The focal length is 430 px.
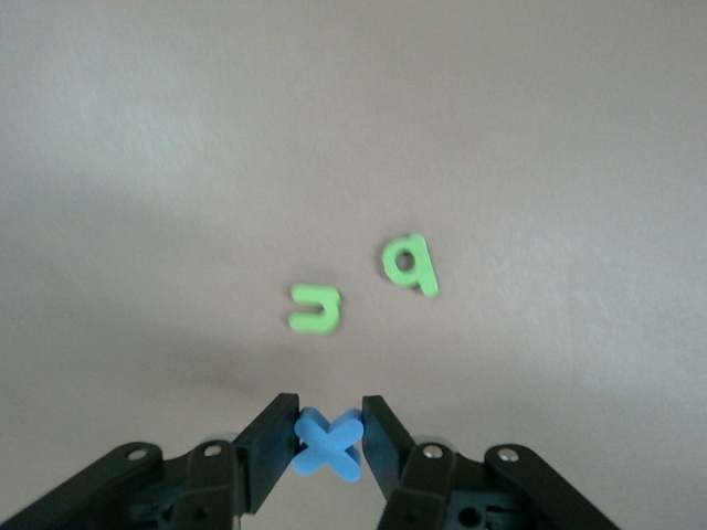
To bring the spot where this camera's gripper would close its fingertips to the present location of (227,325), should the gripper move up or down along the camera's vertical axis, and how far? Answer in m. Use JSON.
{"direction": "up", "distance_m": 0.034}

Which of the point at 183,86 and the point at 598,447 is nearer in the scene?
the point at 183,86

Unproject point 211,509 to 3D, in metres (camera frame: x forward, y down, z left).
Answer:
(0.086, 0.049, 0.030)

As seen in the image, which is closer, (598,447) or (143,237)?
(143,237)

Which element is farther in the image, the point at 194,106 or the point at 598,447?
the point at 598,447

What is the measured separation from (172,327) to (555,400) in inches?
8.19

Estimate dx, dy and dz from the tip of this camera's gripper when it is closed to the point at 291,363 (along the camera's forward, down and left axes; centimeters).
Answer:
(5.9, -1.3, 2.4)

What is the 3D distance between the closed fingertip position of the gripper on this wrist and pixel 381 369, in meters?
0.067

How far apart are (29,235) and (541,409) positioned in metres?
0.282

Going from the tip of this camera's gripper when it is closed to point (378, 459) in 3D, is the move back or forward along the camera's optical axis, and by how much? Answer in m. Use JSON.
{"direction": "back", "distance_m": 0.028}

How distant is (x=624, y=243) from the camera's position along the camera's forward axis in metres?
0.233

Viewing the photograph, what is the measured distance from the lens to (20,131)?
20.9 cm

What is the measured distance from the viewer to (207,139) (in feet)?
0.707

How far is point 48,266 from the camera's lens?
21.3 centimetres

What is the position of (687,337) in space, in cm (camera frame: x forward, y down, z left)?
(23.8, 3.8, -18.5)

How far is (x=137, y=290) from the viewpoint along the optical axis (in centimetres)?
21.6

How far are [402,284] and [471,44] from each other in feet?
0.428

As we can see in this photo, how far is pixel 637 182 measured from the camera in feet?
0.760

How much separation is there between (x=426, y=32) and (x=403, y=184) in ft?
0.262

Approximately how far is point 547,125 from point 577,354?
4.95 inches

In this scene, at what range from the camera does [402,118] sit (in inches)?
8.73

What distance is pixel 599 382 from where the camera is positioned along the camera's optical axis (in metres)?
0.235

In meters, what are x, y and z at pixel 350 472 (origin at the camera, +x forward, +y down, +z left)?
(0.155, 0.073, 0.002)

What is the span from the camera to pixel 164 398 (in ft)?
0.721

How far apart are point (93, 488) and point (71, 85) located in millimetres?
198
